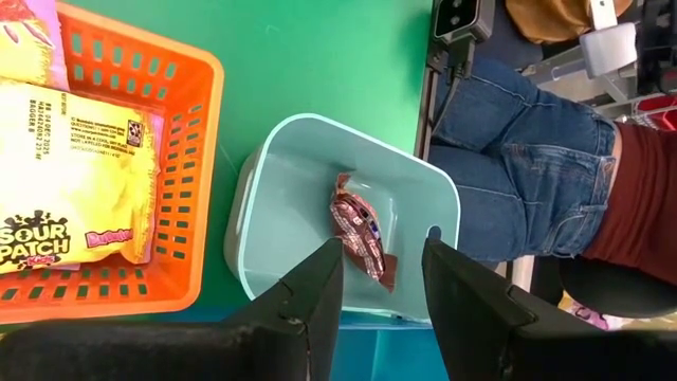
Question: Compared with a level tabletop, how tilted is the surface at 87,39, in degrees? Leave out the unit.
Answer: 77

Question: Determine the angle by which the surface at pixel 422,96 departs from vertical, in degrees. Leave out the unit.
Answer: 90

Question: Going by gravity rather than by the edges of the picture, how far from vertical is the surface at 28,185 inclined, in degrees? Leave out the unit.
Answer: 85

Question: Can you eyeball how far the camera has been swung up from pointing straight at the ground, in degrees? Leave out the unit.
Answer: 35

